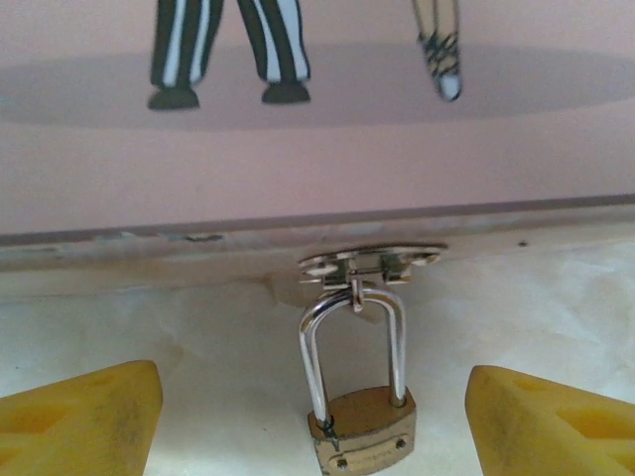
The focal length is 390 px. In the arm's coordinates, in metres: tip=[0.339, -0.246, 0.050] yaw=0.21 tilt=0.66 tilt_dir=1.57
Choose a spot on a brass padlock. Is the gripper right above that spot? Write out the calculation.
Brass padlock: pixel (364, 431)
Where the gripper would land: (296, 365)
Offset right in the image ≈ 0.014 m
Offset up in the image ≈ -0.014 m
Image right, in the arm's axes = (cos(yaw), sin(yaw)) = (cos(0.21), sin(0.21)) = (0.978, 0.208)
Image up, in the arm's axes = (-sin(yaw), cos(yaw)) = (-0.208, 0.978)
Move = offset right × image right + offset up × image up = 0.014 × (0.978, 0.208) + (-0.014) × (-0.208, 0.978) = (0.017, -0.011) m
New position = tip + move = (0.339, -0.246) + (0.017, -0.011) = (0.356, -0.257) m
Distance to move = √(0.017² + (-0.011)²) = 0.02025 m
Lined up (within 0.02 m)? 0.02025 ≥ 0.02, so no
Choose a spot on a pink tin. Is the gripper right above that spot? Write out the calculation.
Pink tin: pixel (317, 169)
Where the gripper would land: (296, 365)
Offset right in the image ≈ -0.008 m (as if seen from straight overhead; perspective puts the point's pixel right of the landing spot)
Offset up in the image ≈ 0.034 m
Image right, in the arm's axes = (cos(yaw), sin(yaw)) = (cos(0.21), sin(0.21)) = (0.978, 0.208)
Image up, in the arm's axes = (-sin(yaw), cos(yaw)) = (-0.208, 0.978)
Move = offset right × image right + offset up × image up = -0.008 × (0.978, 0.208) + 0.034 × (-0.208, 0.978) = (-0.015, 0.032) m
New position = tip + move = (0.339, -0.246) + (-0.015, 0.032) = (0.324, -0.214) m
Distance to move = √((-0.015)² + 0.032²) = 0.035 m
Lined up (within 0.02 m)? 0.035 ≥ 0.02, so no
